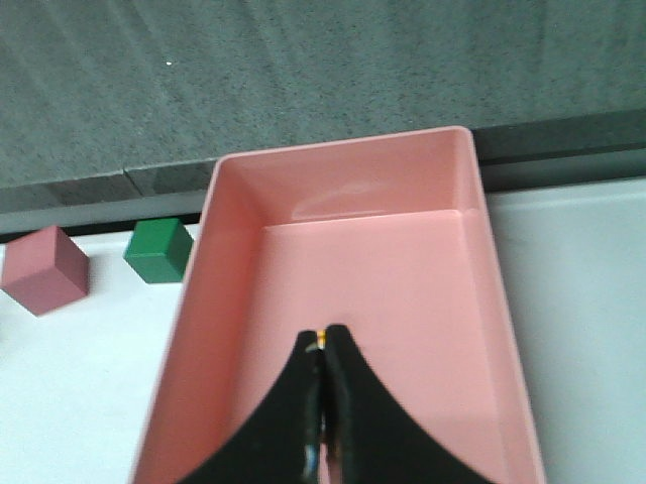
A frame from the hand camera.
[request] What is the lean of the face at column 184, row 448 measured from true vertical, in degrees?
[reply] 6
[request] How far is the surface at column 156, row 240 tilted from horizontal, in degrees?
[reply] 1
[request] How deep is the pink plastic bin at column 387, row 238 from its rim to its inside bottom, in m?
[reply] 0.099
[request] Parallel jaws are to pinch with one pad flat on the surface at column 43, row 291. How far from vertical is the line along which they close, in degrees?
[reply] 89
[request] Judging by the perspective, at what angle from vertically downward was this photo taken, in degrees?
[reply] 41
